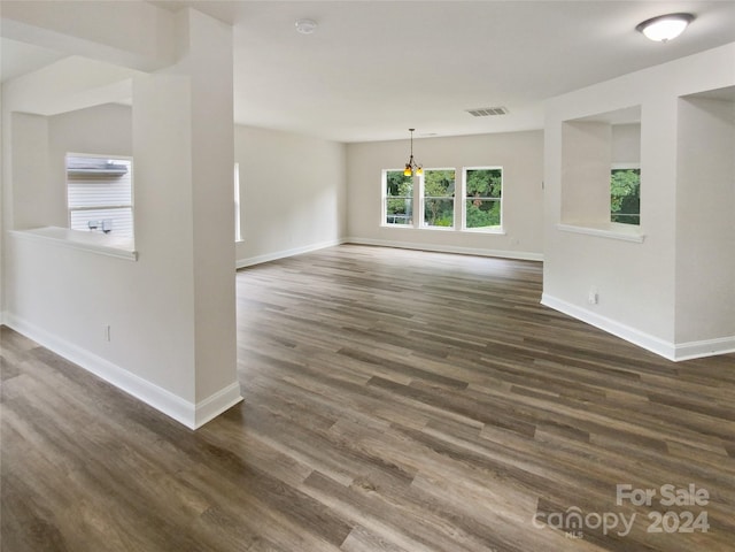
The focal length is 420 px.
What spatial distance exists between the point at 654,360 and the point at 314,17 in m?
3.87

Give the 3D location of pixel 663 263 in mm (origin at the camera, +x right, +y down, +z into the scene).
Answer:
(2670, -109, 3768)

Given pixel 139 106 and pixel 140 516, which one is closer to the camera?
pixel 140 516

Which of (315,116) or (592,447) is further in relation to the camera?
(315,116)

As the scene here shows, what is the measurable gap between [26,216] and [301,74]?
125 inches

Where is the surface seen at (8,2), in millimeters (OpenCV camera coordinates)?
(-1625, -1235, 1890)

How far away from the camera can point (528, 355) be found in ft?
12.3

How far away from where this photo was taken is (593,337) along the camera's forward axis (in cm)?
422

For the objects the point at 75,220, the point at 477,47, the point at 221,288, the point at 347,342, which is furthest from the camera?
the point at 75,220

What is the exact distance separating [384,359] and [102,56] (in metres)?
2.91

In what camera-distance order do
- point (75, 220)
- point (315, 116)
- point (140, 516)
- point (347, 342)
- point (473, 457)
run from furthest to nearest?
point (315, 116)
point (75, 220)
point (347, 342)
point (473, 457)
point (140, 516)

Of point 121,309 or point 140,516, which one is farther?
point 121,309

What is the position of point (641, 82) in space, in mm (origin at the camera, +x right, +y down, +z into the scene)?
(2557, -1806, 3895)

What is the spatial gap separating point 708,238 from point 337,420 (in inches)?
143

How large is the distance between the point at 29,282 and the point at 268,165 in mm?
5009

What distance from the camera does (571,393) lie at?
305cm

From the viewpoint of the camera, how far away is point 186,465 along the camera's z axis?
227 cm

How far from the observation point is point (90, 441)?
248 centimetres

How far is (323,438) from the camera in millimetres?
2512

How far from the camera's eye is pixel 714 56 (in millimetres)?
3285

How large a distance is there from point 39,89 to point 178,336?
2.81m

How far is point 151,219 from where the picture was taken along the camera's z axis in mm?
2750

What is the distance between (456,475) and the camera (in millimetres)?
2180
